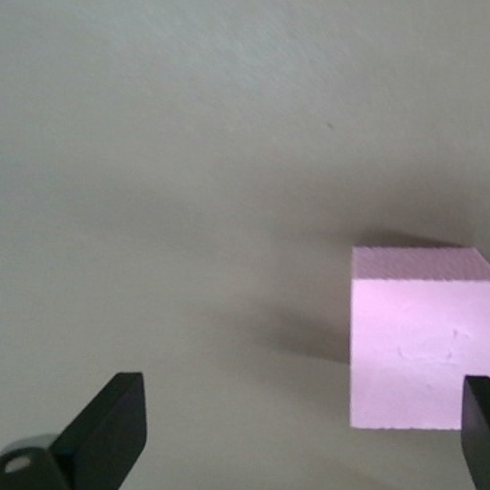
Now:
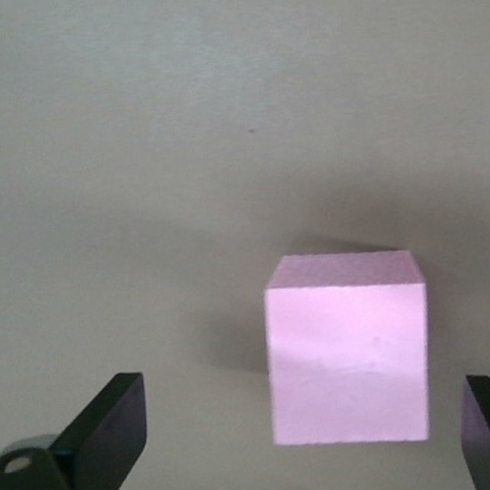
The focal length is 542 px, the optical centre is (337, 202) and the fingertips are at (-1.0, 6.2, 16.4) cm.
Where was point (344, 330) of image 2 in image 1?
[425, 322]
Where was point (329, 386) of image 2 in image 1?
[406, 374]
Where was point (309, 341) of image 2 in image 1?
[390, 331]
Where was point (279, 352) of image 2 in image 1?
[360, 340]
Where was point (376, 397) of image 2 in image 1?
[451, 387]
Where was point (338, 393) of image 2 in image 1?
[415, 381]
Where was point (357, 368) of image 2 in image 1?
[434, 358]
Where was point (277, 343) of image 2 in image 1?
[359, 331]
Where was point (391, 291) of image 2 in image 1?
[473, 287]
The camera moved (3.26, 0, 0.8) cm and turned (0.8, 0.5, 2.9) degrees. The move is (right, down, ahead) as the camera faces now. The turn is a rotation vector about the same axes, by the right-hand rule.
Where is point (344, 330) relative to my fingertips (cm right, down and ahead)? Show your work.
In image 1: (425, 322)
Lens distortion: small
Without the rotation = (425, 322) rotated by (-0.8, -0.5, -2.9) degrees = (427, 325)
Parallax in x = 427 - 344 = 83 px
Pixels from centre = 427 - 337 = 90 px
Depth = (focal length * move right - pixels from centre * move ahead) / parallax = (542 * 3.26 - 90 * 0.8) / 83 = (1766.92 - 72) / 83 = 1694.92 / 83 = 20.4 cm
Right of the camera = (x - centre x) * depth / focal length = (344 - 337) * 20.4 / 542 = 0.3 cm
Down from the camera = (y - centre y) * depth / focal length = (330 - 202) * 20.4 / 542 = 4.8 cm
Offset = (right, down, depth) - fingertips = (0.3, 4.8, 20.4) - (-1.0, 6.2, 16.4) = (1.3, -1.4, 4.0) cm
Between the fingers? no
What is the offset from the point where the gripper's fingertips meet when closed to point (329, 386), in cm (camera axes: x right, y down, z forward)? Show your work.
In image 1: (406, 374)
Lens distortion: small
Without the rotation = (406, 374) rotated by (-0.8, -0.5, -2.9) degrees = (410, 379)
Parallax in x = 410 - 329 = 81 px
Pixels from centre = 410 - 337 = 73 px
Depth = (focal length * move right - pixels from centre * move ahead) / parallax = (542 * 3.26 - 73 * 0.8) / 81 = (1766.92 - 58.4) / 81 = 1708.52 / 81 = 21.1 cm
Right of the camera = (x - centre x) * depth / focal length = (329 - 337) * 21.1 / 542 = -0.3 cm
Down from the camera = (y - centre y) * depth / focal length = (386 - 202) * 21.1 / 542 = 7.2 cm
Offset = (right, down, depth) - fingertips = (-0.3, 7.2, 21.1) - (-1.0, 6.2, 16.4) = (0.7, 1.0, 4.7) cm
Between the fingers? no
